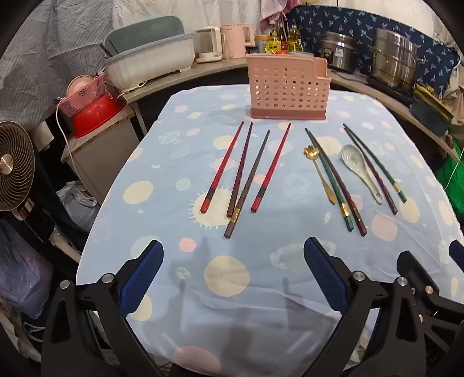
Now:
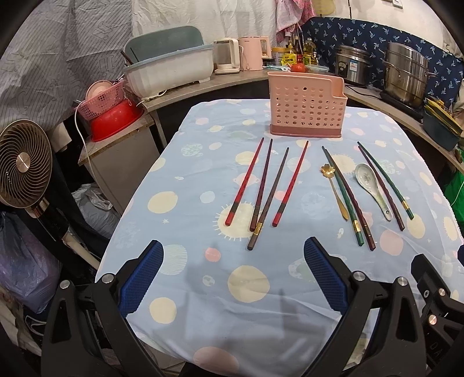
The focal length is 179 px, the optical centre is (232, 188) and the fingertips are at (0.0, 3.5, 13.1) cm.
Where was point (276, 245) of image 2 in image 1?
[256, 232]
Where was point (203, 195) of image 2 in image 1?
[179, 182]
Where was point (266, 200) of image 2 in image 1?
[245, 184]
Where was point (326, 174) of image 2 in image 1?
[309, 156]
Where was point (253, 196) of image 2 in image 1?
[231, 180]
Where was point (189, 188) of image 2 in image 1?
[165, 176]
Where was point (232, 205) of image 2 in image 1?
[208, 191]
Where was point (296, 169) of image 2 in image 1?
[277, 152]
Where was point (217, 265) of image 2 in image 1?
[193, 256]
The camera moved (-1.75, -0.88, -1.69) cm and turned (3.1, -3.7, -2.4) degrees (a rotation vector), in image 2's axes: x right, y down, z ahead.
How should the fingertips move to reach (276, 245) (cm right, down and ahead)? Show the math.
Same point in image 1: (256, 232)
Lens distortion: too large to triangulate
Depth: about 21.6 cm
Right of the camera: about 5.7 cm
Down from the camera: about 7.3 cm
From the fingertips = (right, down, depth) - fingertips = (5.7, 7.3, 21.6) - (0.0, 3.5, 13.1) = (5.7, 3.8, 8.5) cm
Would closing now pinch that exact spot? no
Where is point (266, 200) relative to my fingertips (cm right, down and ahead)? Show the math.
Same point in image 1: (245, 184)
Lens distortion: small
Corrected for the turn = (245, 184) rotated by (-3.1, 3.7, 2.4) degrees = (257, 194)
Parallax in x = 257 - 266 = -9 px, too small to triangulate
Depth: about 27.1 cm
Right of the camera: about 5.3 cm
Down from the camera: about 1.9 cm
From the fingertips = (right, down, depth) - fingertips = (5.3, 1.9, 27.1) - (0.0, 3.5, 13.1) = (5.3, -1.6, 14.0) cm
Would closing now pinch that exact spot? no
